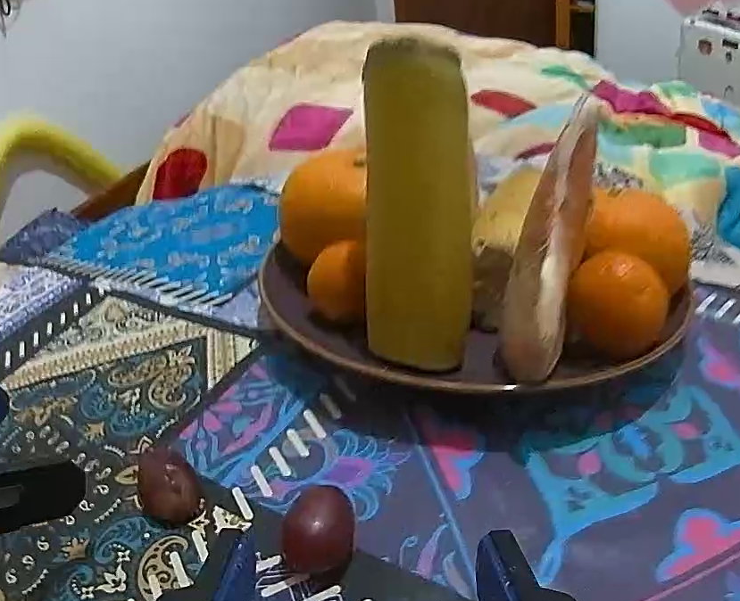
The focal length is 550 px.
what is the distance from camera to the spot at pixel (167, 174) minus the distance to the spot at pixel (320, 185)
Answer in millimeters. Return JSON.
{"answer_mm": 500}

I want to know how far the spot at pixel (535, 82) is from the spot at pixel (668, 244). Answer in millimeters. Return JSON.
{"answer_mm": 624}

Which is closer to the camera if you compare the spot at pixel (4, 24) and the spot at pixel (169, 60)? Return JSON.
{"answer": "spot at pixel (4, 24)"}

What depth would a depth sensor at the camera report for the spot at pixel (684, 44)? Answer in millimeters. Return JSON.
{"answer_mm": 1344}

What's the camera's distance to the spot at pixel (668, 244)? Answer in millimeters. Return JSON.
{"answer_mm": 196}

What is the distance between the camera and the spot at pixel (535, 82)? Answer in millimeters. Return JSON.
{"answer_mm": 732}

